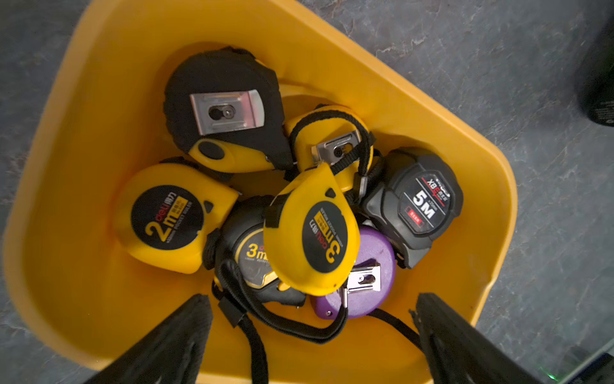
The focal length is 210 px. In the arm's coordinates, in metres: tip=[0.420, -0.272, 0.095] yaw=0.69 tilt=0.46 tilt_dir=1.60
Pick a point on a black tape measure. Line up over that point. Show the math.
Black tape measure: at (412, 205)
Spot straight below the gripper: (301, 292)
Error right in the image ≈ 0.088 m
Error up in the image ≈ 0.031 m
Image right, in the arm's axes = (cos(yaw), sin(yaw)) = (cos(0.69), sin(0.69)) = (0.771, 0.637)
Image up, in the arm's axes = (-sin(yaw), cos(yaw)) = (-0.637, 0.771)
Move = error right · image right + error up · image up = 0.088 · (0.771, 0.637) + 0.031 · (-0.637, 0.771) = (0.048, 0.080) m
Target = tip + move = (0.420, -0.272) + (0.048, 0.080) = (0.468, -0.192) m
Length of the move = √(0.048² + 0.080²) = 0.093 m
Lined up already (within 0.02 m)? 0.093 ≥ 0.02, so no
